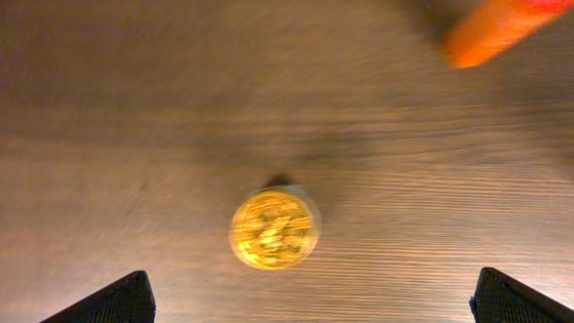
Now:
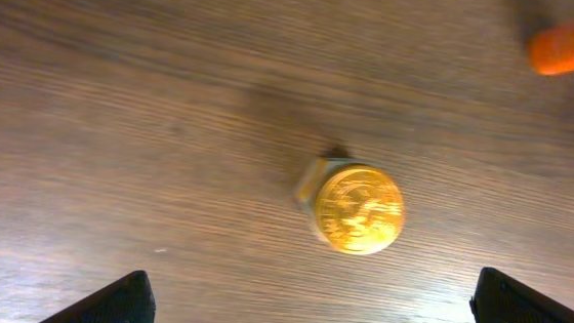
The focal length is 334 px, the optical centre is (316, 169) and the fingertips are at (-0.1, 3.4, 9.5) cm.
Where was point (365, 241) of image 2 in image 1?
[282, 255]
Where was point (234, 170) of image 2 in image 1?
[194, 212]
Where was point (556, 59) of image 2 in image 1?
[473, 49]
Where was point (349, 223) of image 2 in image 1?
[264, 241]
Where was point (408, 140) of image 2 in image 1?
[344, 157]
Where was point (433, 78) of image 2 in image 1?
[355, 96]
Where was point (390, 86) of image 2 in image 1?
[315, 113]
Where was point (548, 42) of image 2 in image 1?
[462, 35]
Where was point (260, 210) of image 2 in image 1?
[222, 243]
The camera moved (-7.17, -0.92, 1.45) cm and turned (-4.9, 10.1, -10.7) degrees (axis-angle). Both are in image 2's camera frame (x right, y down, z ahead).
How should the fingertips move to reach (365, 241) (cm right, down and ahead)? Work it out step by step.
Same point in image 1: (282, 255)
Lens distortion: small
With the camera's turn undone = (282, 255) rotated by (4.9, -10.1, 10.7) degrees = (209, 214)
Shift in x = 209 - 365 = -156 px
Pixels from centre = 209 - 316 = -107 px
Depth = (focal length × move right - pixels from centre × move ahead) / shift = (334 × (-7.17) - (-107) × 1.45) / (-156) = (-2394.78 - (-155.15)) / (-156) = -2239.63 / (-156) = 14.4 cm
Right of the camera = (x - centre x) × depth / focal length = (365 - 316) × 14.4 / 334 = 2.1 cm
Down from the camera = (y - centre y) × depth / focal length = (241 - 169) × 14.4 / 334 = 3.1 cm
Offset = (right, down, depth) - fingertips = (2.1, 3.1, 14.4) - (-0.1, 3.4, 9.5) = (2.2, -0.3, 4.9) cm
Is that point where the fingertips would close? no
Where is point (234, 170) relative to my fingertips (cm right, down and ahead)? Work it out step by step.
Same point in image 1: (194, 212)
Lens distortion: small
With the camera's turn undone = (194, 212) rotated by (4.9, -10.1, 10.7) degrees = (119, 155)
Shift in x = 119 - 234 = -115 px
Pixels from centre = 119 - 316 = -197 px
Depth = (focal length × move right - pixels from centre × move ahead) / shift = (334 × (-7.17) - (-197) × 1.45) / (-115) = (-2394.78 - (-285.65)) / (-115) = -2109.13 / (-115) = 18.3 cm
Right of the camera = (x - centre x) × depth / focal length = (234 - 316) × 18.3 / 334 = -4.5 cm
Down from the camera = (y - centre y) × depth / focal length = (170 - 169) × 18.3 / 334 = 0.1 cm
Offset = (right, down, depth) - fingertips = (-4.5, 0.1, 18.3) - (-0.1, 3.4, 9.5) = (-4.4, -3.3, 8.8) cm
Is that point where the fingertips would close? no
